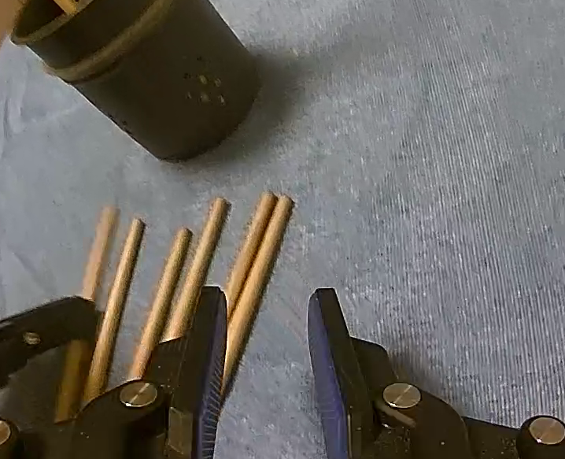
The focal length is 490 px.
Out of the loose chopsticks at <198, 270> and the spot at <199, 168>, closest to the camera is the loose chopsticks at <198, 270>.
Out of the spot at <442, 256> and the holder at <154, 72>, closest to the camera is the spot at <442, 256>.
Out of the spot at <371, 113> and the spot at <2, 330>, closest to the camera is the spot at <2, 330>.
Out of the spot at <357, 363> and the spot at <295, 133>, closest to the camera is the spot at <357, 363>.
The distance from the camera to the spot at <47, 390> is 21 cm.
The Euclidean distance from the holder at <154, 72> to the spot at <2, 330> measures 12 cm.
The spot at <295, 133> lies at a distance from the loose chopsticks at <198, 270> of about 7 cm.
